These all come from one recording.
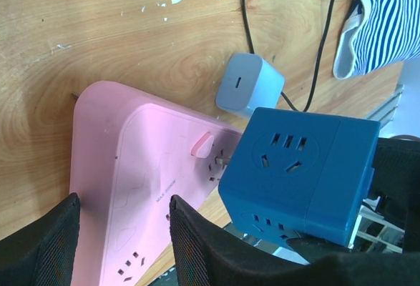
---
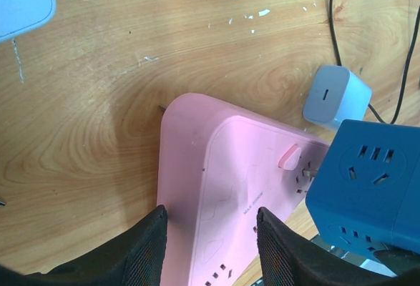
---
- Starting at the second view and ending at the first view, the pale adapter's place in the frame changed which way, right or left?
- left
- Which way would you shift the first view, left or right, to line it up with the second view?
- right
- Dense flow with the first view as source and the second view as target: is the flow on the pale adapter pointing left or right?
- right
